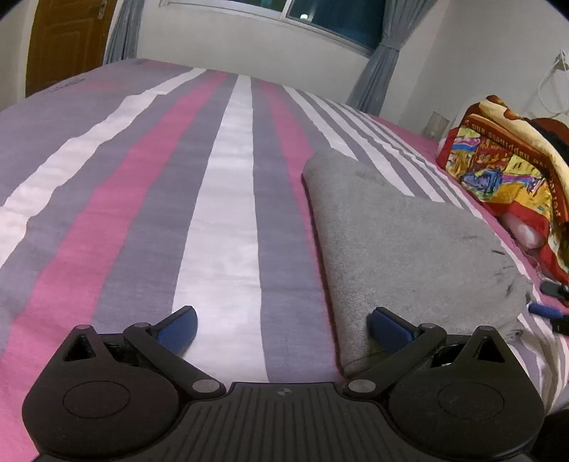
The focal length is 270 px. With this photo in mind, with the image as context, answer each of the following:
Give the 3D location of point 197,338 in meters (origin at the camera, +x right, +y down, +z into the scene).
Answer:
(-0.046, 0.048, 0.126)

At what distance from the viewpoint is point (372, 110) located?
6.061 feet

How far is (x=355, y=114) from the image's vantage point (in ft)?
3.170

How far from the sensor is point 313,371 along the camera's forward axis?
0.132 meters

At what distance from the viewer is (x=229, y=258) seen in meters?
0.177

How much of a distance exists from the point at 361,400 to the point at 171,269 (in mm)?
133

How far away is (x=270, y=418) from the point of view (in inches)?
1.97

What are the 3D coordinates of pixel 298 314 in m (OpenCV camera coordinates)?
(0.007, 0.042, 0.159)

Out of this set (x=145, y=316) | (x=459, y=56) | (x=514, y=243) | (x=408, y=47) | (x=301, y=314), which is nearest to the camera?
(x=145, y=316)

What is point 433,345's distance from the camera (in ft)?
0.256

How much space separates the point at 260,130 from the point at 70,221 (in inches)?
12.63

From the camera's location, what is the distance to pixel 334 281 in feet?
0.572

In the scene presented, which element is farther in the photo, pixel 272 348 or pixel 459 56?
pixel 459 56

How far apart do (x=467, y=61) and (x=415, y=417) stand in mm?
2223

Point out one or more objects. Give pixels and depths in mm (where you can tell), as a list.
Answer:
- striped bed sheet (221, 220): 204 mm
- wooden door (68, 39)
- colourful folded blanket (505, 171): 628 mm

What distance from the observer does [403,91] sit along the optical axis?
1826 mm

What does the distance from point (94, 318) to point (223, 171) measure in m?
0.195

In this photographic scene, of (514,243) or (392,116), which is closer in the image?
(514,243)
